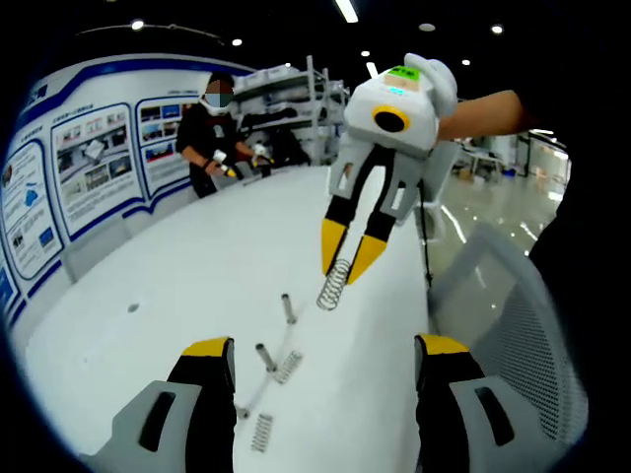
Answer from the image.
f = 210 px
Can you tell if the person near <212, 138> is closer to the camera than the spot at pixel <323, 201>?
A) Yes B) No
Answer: B
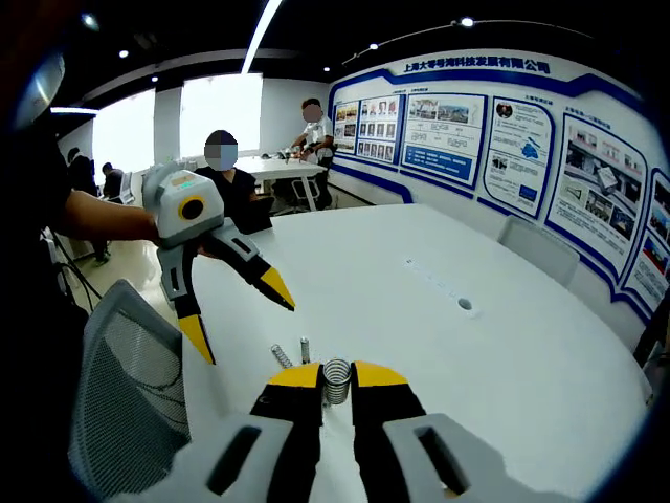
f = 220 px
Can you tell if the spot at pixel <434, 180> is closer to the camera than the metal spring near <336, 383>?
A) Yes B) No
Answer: B
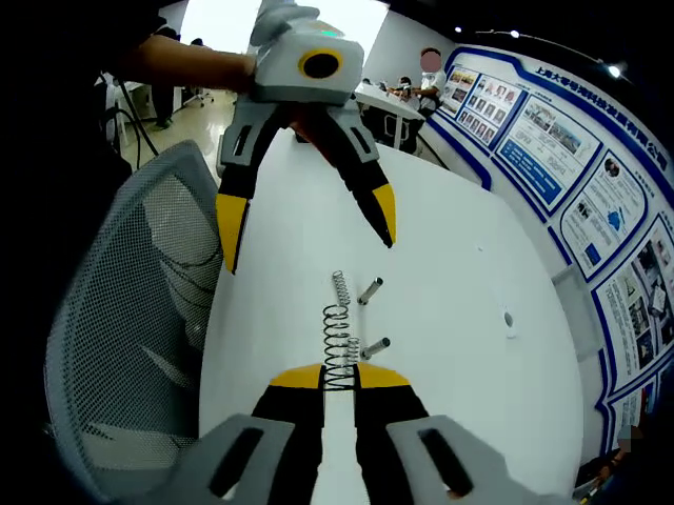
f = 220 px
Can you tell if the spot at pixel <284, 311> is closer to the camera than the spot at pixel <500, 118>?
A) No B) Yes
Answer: B
